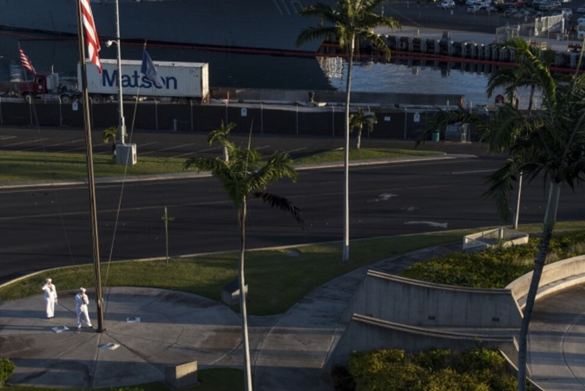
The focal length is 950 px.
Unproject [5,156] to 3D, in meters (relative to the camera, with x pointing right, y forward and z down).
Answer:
(-16.03, 53.38, -2.15)

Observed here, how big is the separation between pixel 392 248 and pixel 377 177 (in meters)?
13.3

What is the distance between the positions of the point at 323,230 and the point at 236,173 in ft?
67.4

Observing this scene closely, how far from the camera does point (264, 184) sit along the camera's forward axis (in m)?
20.1

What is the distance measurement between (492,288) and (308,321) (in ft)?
19.4

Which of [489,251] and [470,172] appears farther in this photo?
[470,172]

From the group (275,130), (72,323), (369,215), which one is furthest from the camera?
(275,130)

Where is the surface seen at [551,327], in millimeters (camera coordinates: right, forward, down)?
(7464, 27203, 3808)

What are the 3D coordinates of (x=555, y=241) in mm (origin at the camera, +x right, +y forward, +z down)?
(9202, 33096, 1609)

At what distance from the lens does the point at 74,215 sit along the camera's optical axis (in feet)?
140

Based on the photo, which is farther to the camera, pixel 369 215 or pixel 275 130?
pixel 275 130

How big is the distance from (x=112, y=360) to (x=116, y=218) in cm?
1485

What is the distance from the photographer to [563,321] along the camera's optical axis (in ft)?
90.8

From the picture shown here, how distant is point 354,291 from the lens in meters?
32.2

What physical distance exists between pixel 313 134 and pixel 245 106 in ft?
19.4

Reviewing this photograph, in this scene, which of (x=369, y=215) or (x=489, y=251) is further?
(x=369, y=215)

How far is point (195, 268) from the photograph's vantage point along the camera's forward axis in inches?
1369

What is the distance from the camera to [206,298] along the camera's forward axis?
104 ft

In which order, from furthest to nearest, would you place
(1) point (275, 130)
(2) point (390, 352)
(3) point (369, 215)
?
(1) point (275, 130), (3) point (369, 215), (2) point (390, 352)

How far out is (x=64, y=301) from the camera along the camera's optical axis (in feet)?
104

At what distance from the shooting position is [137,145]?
57957mm

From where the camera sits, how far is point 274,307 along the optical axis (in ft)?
101

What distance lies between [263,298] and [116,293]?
5.11 metres
